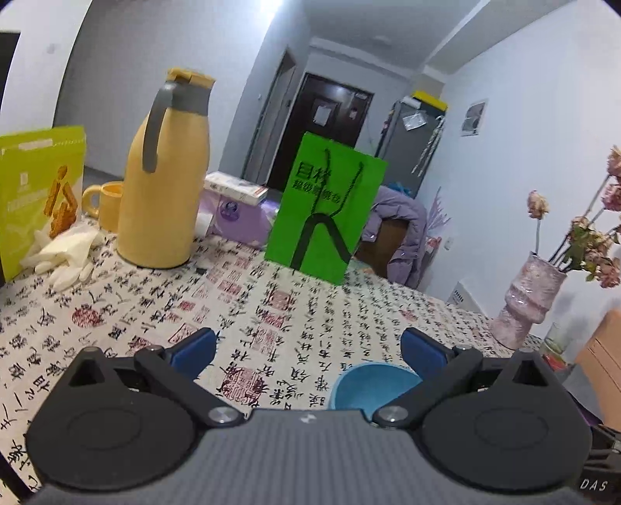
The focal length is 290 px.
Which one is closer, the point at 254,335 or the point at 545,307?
the point at 254,335

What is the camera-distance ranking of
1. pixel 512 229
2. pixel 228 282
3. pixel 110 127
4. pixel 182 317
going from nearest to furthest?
pixel 182 317 → pixel 228 282 → pixel 512 229 → pixel 110 127

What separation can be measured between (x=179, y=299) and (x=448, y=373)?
0.400 metres

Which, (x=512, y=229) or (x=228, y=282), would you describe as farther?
(x=512, y=229)

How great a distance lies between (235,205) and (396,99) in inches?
187.00

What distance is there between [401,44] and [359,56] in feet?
3.360

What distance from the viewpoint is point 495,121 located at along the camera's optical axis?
5.324ft

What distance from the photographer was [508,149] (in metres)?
1.418

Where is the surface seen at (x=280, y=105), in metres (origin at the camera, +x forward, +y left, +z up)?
(4.011, 0.439, 2.349)

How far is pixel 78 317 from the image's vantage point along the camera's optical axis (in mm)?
276

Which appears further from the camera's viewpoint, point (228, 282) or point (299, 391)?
point (228, 282)

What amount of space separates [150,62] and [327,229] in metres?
3.239

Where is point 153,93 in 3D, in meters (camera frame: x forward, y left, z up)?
(2.428, 1.675, 1.773)

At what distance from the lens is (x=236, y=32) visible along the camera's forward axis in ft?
7.127

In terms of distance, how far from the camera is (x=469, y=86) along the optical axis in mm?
2203

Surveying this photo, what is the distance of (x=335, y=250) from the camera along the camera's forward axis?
1.978 feet

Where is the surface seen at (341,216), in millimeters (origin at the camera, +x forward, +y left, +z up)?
(578, -66, 85)

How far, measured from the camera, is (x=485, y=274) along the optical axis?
1.399m

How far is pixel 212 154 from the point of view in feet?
8.736

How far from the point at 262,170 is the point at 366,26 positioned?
8.952ft

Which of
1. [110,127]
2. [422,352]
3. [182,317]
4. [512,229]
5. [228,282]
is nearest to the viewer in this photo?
[422,352]

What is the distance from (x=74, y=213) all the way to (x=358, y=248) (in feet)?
3.700

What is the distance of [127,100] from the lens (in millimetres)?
2449
